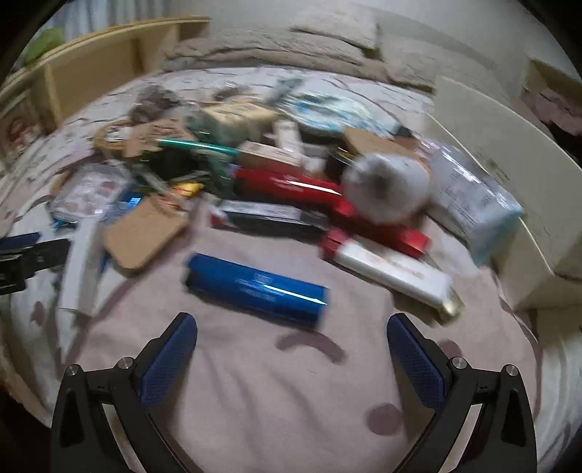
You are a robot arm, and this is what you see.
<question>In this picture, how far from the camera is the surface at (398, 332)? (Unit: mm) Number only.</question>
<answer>94</answer>
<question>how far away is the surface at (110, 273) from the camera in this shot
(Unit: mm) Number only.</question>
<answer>115</answer>
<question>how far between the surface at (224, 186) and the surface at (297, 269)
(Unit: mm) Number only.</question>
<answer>88</answer>
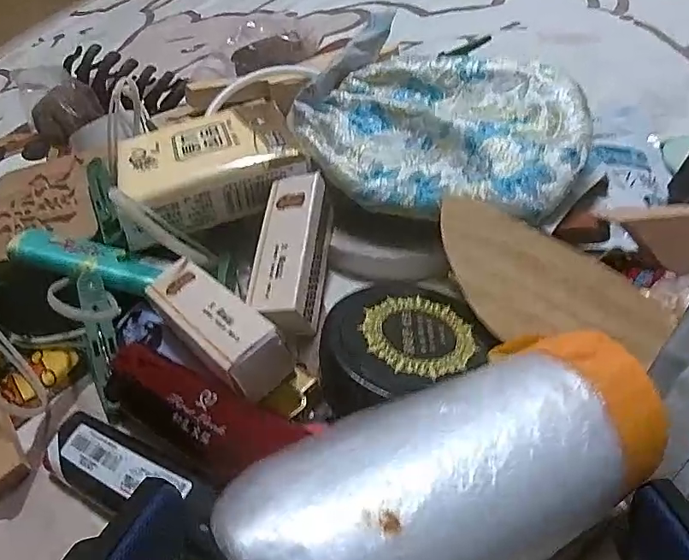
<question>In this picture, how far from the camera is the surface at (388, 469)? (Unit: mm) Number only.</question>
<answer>78</answer>
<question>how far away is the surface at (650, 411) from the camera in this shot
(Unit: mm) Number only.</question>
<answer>90</answer>
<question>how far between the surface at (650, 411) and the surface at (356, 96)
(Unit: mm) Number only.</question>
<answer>165</answer>
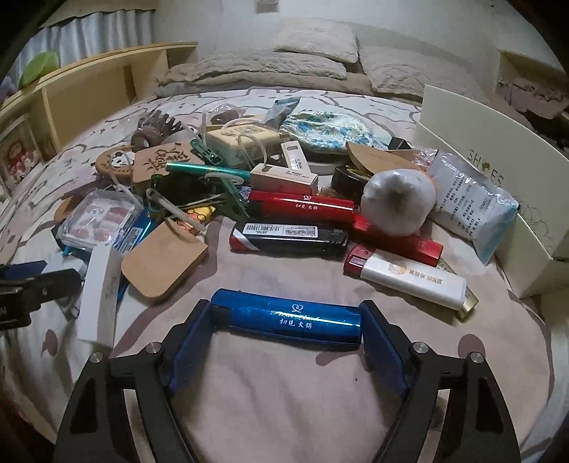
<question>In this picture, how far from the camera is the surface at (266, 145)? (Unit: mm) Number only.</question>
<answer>203</answer>
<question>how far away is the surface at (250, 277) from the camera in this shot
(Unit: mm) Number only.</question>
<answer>133</answer>
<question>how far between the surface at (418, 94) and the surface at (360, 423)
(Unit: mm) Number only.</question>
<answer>1011</answer>
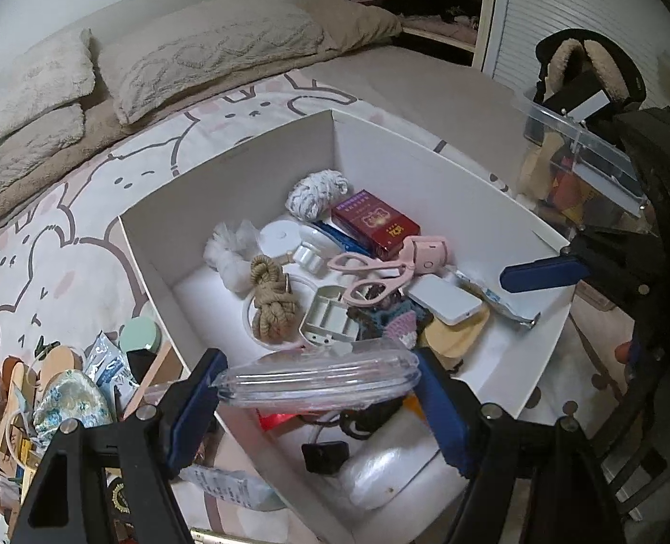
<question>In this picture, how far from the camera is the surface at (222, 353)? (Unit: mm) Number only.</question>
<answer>109</answer>
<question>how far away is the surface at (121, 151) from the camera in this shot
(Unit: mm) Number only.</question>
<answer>485</answer>
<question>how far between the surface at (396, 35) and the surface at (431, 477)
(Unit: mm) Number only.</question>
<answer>1294</answer>
